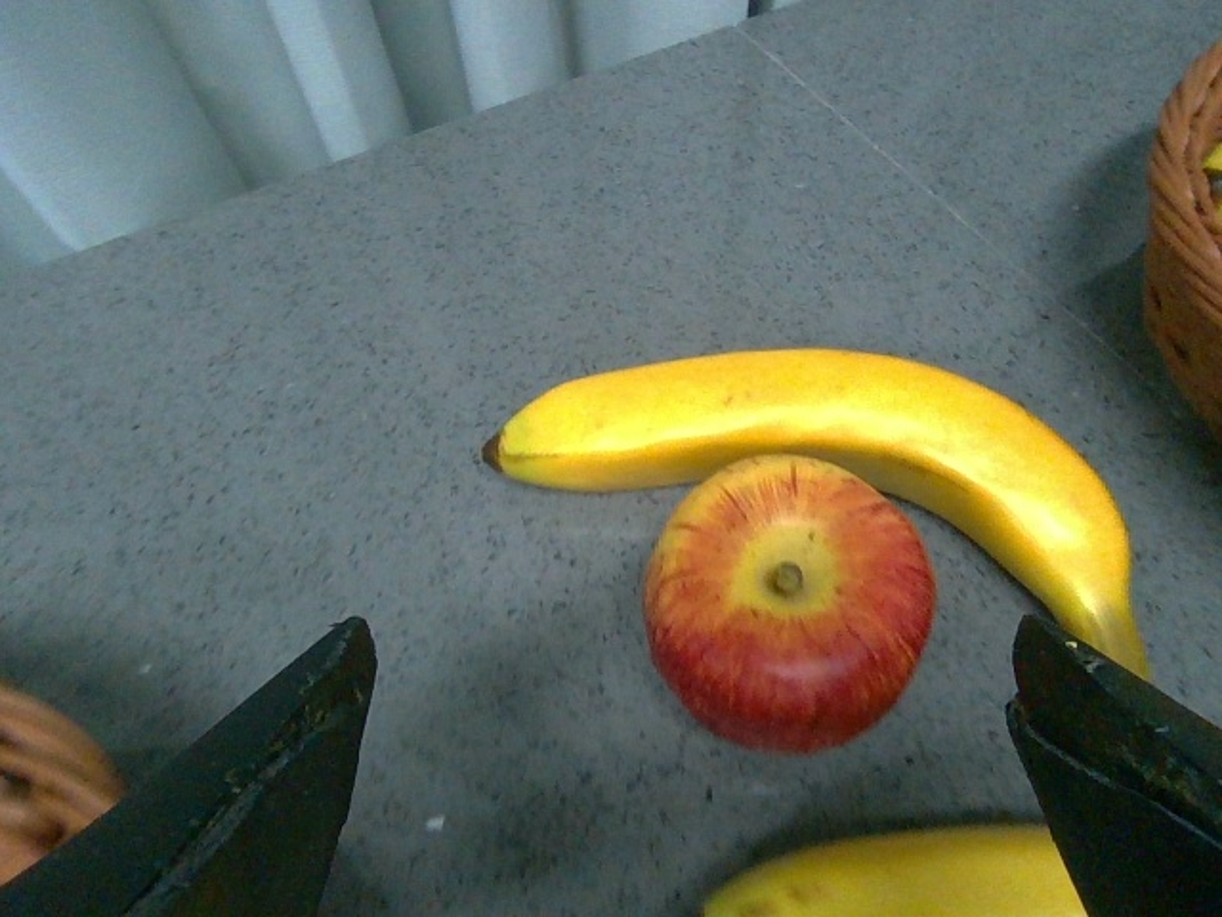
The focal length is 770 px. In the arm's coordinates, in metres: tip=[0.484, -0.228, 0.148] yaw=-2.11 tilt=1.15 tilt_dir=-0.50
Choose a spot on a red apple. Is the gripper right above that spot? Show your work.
Red apple: at (791, 597)
Spot straight below the gripper: (666, 815)
Gap right in the image: about 0.027 m
Gap up in the image: about 0.031 m
Image right, in the arm's axes = (cos(yaw), sin(yaw)) = (cos(-2.11), sin(-2.11)) = (-0.513, -0.858)
Image up, in the arm's axes = (-sin(yaw), cos(yaw)) = (0.858, -0.513)
Move = gap right * image right + gap up * image up = 0.027 * (-0.513, -0.858) + 0.031 * (0.858, -0.513) = (0.013, -0.039) m
Target = tip + move = (0.484, -0.228) + (0.013, -0.039) = (0.497, -0.267) m
Distance to move = sqrt(0.013^2 + (-0.039)^2) = 0.041 m
Lined up (within 0.02 m)? 0.041 >= 0.02, so no
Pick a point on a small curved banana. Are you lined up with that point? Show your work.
Small curved banana: at (841, 428)
Spot straight below the gripper: (666, 815)
Gap right in the image: about 0.052 m
Gap up in the image: about 0.095 m
Image right, in the arm's axes = (cos(yaw), sin(yaw)) = (cos(-2.11), sin(-2.11)) = (-0.513, -0.858)
Image up, in the arm's axes = (-sin(yaw), cos(yaw)) = (0.858, -0.513)
Move = gap right * image right + gap up * image up = 0.052 * (-0.513, -0.858) + 0.095 * (0.858, -0.513) = (0.055, -0.093) m
Target = tip + move = (0.484, -0.228) + (0.055, -0.093) = (0.539, -0.321) m
Distance to move = sqrt(0.055^2 + (-0.093)^2) = 0.108 m
Lined up (within 0.02 m)? 0.108 >= 0.02, so no
